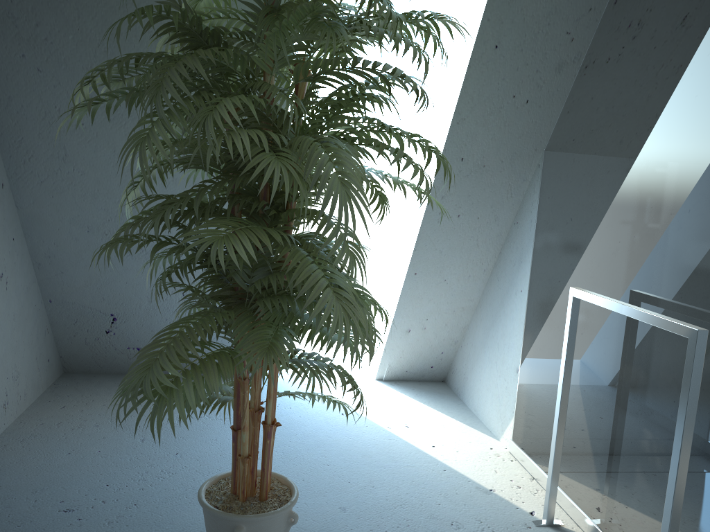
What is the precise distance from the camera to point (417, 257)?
3.04 metres

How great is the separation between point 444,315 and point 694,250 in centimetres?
175

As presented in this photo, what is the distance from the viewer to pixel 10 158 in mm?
2470

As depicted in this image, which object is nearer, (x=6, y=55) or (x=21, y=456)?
(x=6, y=55)

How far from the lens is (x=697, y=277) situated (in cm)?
169

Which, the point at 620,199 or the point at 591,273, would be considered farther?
the point at 591,273

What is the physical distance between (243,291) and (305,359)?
0.81ft

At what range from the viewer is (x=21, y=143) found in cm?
243

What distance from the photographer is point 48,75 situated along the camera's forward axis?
7.35ft

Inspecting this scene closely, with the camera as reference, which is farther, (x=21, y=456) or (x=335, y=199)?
(x=21, y=456)

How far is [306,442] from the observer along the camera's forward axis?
2754 millimetres

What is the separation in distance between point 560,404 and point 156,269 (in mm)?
1422

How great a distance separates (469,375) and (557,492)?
1.23m

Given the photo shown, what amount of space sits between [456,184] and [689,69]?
1.12m

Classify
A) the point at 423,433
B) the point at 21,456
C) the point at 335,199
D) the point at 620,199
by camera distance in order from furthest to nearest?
the point at 423,433 → the point at 21,456 → the point at 620,199 → the point at 335,199

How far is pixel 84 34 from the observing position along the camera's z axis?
7.04 feet

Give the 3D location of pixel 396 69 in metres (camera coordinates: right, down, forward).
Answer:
(0.09, -0.45, 1.41)

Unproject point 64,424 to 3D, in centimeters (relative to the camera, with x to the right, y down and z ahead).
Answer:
(-130, 71, 275)

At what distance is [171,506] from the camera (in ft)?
7.00

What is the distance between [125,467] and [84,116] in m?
1.37

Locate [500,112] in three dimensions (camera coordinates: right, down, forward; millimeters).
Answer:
(590, -624, 2499)

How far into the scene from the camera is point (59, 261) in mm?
2872

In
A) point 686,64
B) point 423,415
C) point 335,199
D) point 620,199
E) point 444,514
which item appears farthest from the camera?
point 423,415
